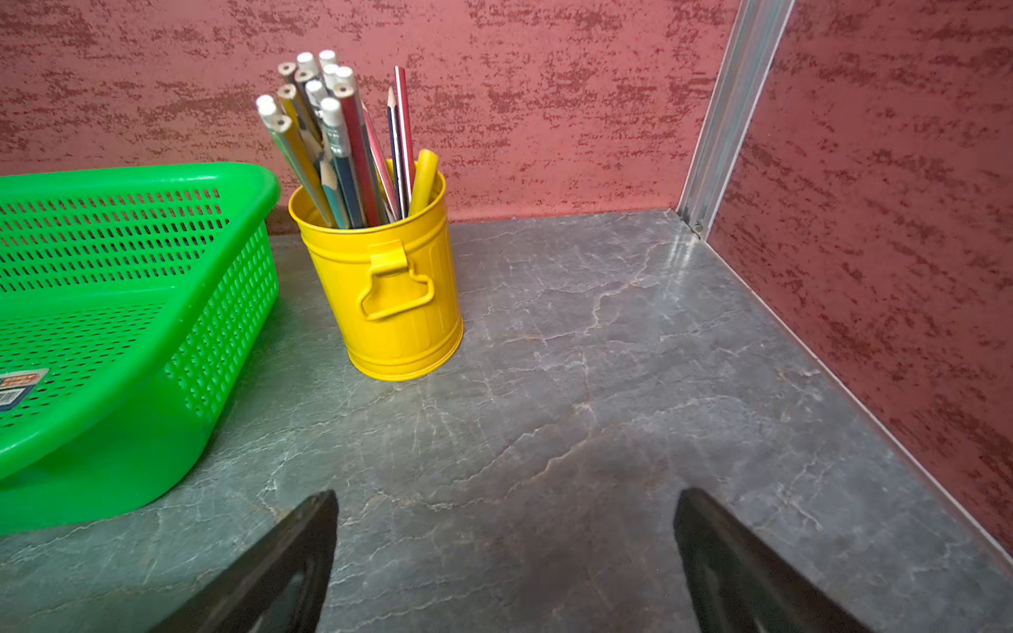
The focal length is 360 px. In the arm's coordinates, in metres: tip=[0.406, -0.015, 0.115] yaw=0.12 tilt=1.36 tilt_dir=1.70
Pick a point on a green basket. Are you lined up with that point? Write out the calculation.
Green basket: at (139, 278)
Going straight down, the gripper lands at: (511, 624)
Error right in the image: about -0.335 m
Error up in the image: about 0.223 m
Image right, in the arm's axes = (cos(yaw), sin(yaw)) = (cos(0.12), sin(0.12)) = (0.993, 0.120)
Image up, in the arm's axes = (-sin(yaw), cos(yaw)) = (-0.120, 0.993)
Move = error right * image right + error up * image up = -0.335 * (0.993, 0.120) + 0.223 * (-0.120, 0.993) = (-0.359, 0.181) m
New position = tip + move = (0.406, -0.015) + (-0.359, 0.181) = (0.047, 0.166) m
Length of the move = sqrt((-0.359)^2 + 0.181^2) = 0.402 m
Lined up (within 0.02 m)? 0.402 >= 0.02, so no
